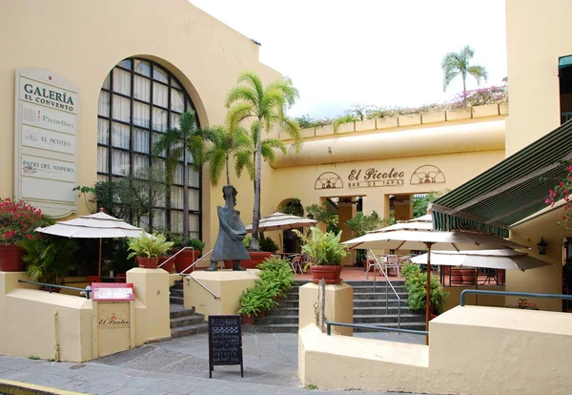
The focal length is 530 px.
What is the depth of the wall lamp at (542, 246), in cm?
1122.3
